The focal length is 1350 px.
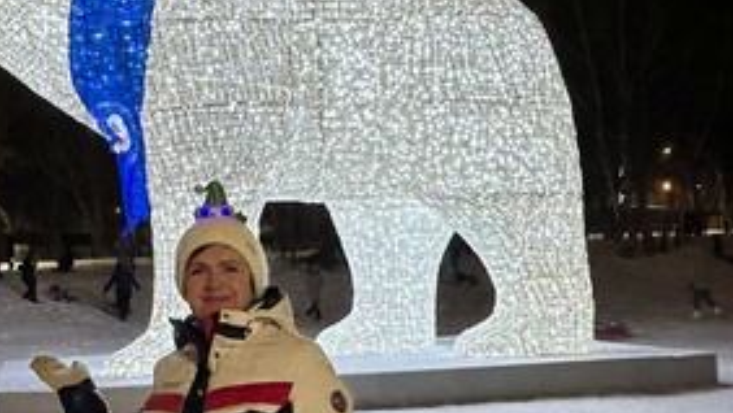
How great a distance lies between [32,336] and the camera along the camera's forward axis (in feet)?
46.1

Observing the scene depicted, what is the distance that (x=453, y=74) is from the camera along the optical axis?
7959mm

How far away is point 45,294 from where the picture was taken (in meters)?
17.3

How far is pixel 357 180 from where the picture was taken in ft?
25.9

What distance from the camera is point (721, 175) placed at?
116 feet

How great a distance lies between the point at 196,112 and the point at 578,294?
2.74 metres

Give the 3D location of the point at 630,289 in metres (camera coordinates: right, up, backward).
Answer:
(3.82, -1.21, -20.43)

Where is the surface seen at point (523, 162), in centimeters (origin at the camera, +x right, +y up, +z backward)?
(92, 26, -814)

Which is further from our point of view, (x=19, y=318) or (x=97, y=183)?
(x=97, y=183)

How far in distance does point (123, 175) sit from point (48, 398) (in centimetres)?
133

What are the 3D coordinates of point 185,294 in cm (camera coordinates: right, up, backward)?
(-32, -16, -236)

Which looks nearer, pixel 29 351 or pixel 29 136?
pixel 29 351

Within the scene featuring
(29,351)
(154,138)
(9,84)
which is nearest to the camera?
(154,138)

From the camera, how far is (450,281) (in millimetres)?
21261

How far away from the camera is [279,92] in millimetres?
7587

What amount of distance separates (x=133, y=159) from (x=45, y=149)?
24608 millimetres

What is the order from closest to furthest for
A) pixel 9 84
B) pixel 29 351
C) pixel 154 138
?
pixel 154 138 → pixel 29 351 → pixel 9 84

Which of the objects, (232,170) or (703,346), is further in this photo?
(703,346)

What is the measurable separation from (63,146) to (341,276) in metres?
11.6

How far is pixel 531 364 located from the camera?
824cm

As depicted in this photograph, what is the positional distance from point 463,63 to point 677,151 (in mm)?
23829

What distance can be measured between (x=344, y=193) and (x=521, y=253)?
3.74ft

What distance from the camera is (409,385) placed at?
786 cm
